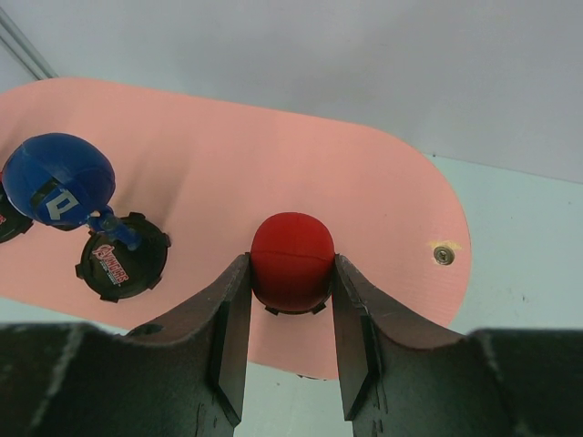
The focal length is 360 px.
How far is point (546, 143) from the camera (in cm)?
57.6
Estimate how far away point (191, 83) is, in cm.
65.6
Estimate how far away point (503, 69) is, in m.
0.473
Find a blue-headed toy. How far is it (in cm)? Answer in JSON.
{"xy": [56, 188], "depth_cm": 15.1}
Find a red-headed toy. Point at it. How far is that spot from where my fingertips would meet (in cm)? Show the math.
Where the fingertips would meet: at (292, 261), depth ≈ 14.9 cm
Red-headed toy: at (291, 254), depth ≈ 13.8 cm
Forward = object depth − fingertip depth = 13.8 − 14.9 = -1.1 cm
Right of the fingertips ≈ 0.0 cm
Down from the fingertips ≈ -0.4 cm
Straight-line distance = √(forward² + right² + down²) = √((-1.1)² + 0.0² + (-0.4)²) = 1.2 cm
